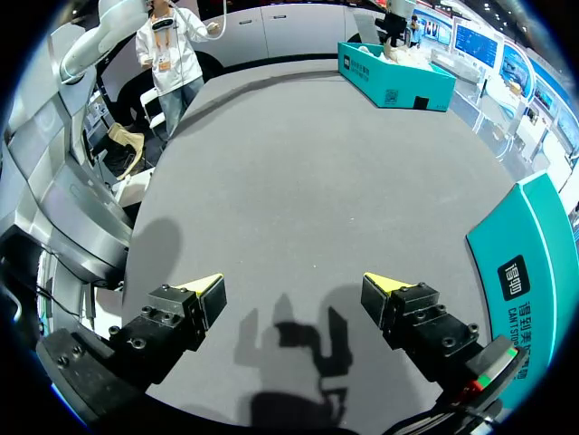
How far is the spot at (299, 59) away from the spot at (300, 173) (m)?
~2.487 meters.
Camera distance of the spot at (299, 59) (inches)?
~77.0 inches.
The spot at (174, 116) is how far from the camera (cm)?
~109.7 centimeters.
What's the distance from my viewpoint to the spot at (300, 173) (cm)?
~32.9 centimeters.
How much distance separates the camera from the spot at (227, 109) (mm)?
~517 millimeters.
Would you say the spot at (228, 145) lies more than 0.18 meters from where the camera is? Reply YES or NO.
YES.
